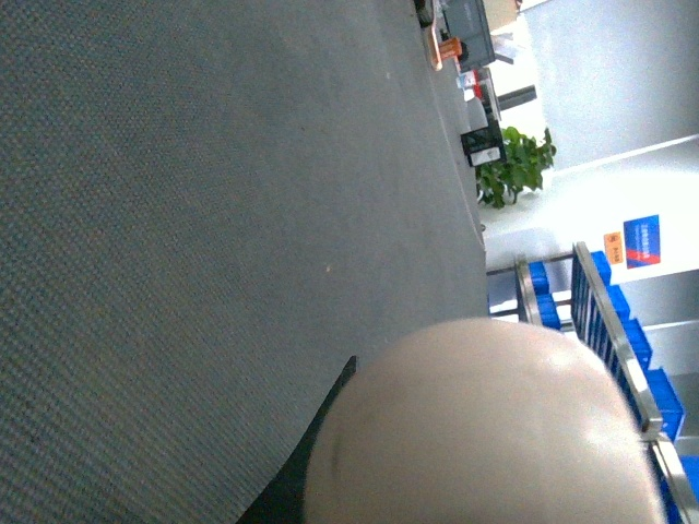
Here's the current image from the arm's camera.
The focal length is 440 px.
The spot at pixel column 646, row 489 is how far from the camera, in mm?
69 millimeters
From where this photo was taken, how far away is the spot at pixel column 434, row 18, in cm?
106.0 centimeters
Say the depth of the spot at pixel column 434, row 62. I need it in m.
1.046 meters
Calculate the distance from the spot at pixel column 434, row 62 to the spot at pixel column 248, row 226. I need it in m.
0.987 meters
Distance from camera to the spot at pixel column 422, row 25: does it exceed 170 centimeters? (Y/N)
N
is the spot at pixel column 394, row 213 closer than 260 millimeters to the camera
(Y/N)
N
